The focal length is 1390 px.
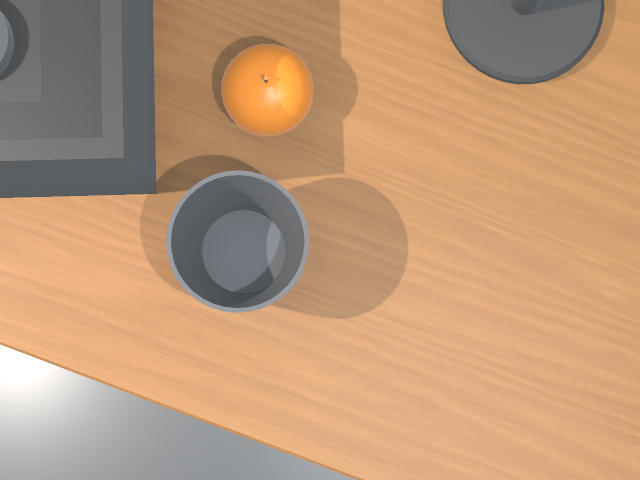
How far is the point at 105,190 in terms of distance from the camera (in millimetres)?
950

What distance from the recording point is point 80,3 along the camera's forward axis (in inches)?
38.76

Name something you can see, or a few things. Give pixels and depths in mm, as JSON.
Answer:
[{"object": "cup", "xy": [237, 241], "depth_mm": 969}]

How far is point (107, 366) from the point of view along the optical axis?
965mm

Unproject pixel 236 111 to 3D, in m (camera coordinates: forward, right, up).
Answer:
(0.936, -0.056, 0.087)

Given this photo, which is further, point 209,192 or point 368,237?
point 368,237

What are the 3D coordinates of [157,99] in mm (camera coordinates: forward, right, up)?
(982, -115, 99)

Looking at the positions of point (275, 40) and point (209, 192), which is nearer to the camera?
point (209, 192)

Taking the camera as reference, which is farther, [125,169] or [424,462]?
[424,462]

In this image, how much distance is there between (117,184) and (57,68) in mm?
115

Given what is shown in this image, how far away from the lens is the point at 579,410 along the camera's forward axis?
964 mm

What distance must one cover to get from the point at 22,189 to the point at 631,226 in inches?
16.61

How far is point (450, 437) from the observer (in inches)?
37.86

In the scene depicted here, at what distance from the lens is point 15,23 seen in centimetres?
98.3

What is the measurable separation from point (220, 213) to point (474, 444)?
9.37 inches

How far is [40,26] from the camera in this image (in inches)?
38.70

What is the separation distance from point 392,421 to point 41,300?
259 mm

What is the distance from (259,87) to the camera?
92.4cm
